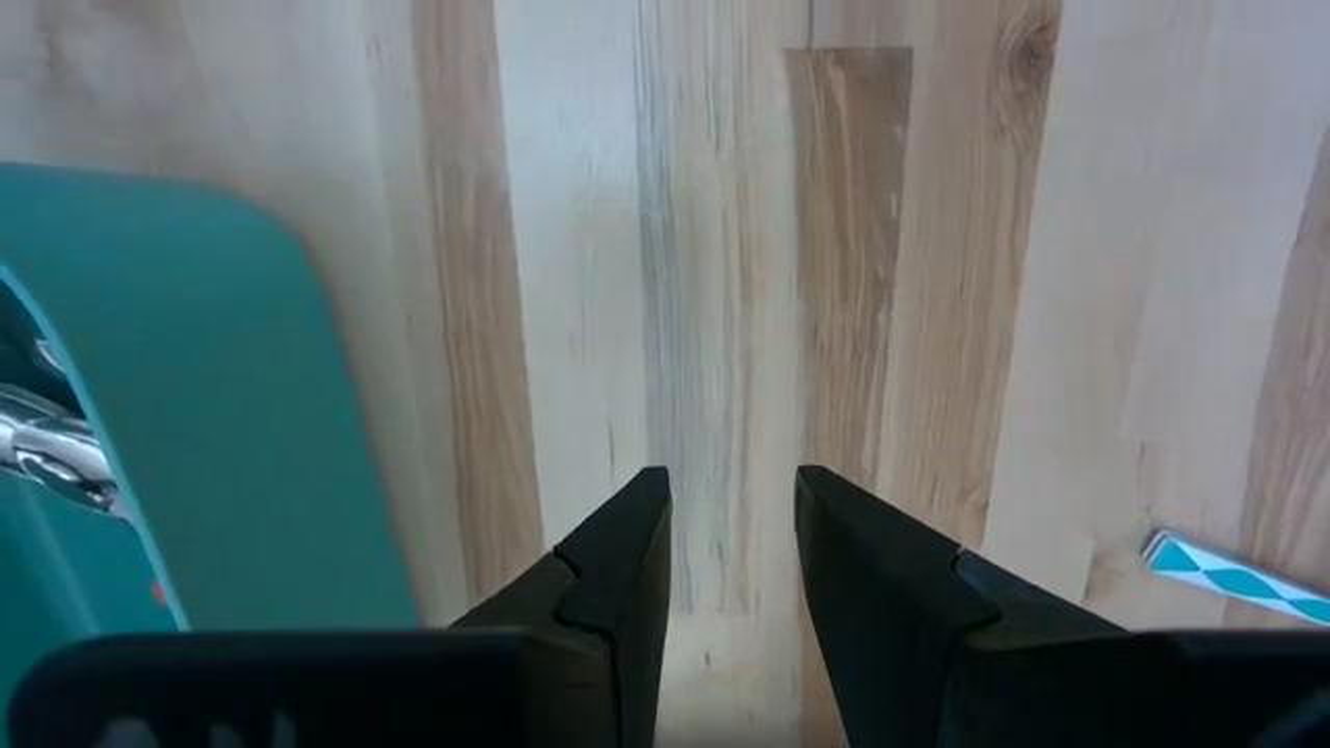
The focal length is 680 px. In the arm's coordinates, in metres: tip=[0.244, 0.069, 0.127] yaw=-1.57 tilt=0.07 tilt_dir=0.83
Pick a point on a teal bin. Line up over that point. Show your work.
Teal bin: at (163, 294)
Going straight down, the gripper lands at: (722, 323)
Gap right in the image ≈ -0.130 m
Gap up in the image ≈ 0.026 m
Image right, in the arm's axes = (cos(yaw), sin(yaw)) = (cos(-1.57), sin(-1.57)) = (0.001, -1.000)
Image up, in the arm's axes = (-sin(yaw), cos(yaw)) = (1.000, 0.001)
Move = gap right * image right + gap up * image up = -0.130 * (0.001, -1.000) + 0.026 * (1.000, 0.001) = (0.026, 0.130) m
Target = tip + move = (0.244, 0.069) + (0.026, 0.130) = (0.270, 0.199) m
Length of the move = sqrt(0.026^2 + 0.130^2) = 0.133 m
Lined up already (within 0.02 m)? 0.133 >= 0.02, so no
